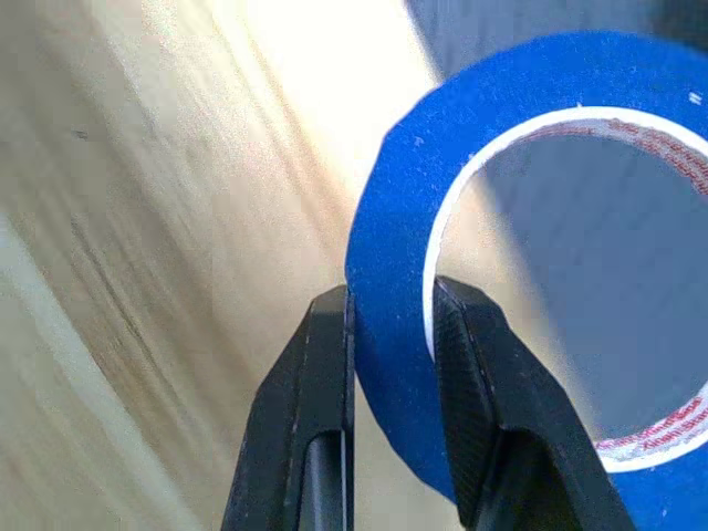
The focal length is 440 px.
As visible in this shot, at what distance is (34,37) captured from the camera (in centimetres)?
15.5

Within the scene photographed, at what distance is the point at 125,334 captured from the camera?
15.6cm

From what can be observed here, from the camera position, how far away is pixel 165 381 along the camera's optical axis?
0.531 ft

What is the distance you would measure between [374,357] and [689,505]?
0.238ft

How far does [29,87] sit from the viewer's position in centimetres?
15.1

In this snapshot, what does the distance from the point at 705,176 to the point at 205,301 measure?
0.16 metres

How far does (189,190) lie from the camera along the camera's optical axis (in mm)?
178

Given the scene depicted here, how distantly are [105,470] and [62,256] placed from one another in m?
0.07

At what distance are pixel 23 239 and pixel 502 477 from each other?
0.16 meters

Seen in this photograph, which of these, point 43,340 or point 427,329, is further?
point 43,340

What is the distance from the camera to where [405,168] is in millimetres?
97

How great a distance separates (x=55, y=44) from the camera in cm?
15.8

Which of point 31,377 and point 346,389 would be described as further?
point 31,377

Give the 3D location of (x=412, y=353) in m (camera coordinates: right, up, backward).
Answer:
(0.013, -0.018, -0.090)

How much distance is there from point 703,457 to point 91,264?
0.598 ft

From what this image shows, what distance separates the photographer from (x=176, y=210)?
173mm

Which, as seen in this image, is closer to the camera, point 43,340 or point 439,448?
point 439,448

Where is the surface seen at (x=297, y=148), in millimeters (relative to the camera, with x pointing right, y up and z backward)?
(-25, 57, -213)

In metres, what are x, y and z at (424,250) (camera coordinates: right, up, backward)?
(0.016, 0.003, -0.093)

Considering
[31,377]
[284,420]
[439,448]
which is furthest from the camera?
[31,377]

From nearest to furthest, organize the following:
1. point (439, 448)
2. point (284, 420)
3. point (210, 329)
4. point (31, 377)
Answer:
1. point (284, 420)
2. point (439, 448)
3. point (31, 377)
4. point (210, 329)

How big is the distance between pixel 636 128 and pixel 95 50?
7.26 inches

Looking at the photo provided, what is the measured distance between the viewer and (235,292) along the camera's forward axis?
0.18 meters
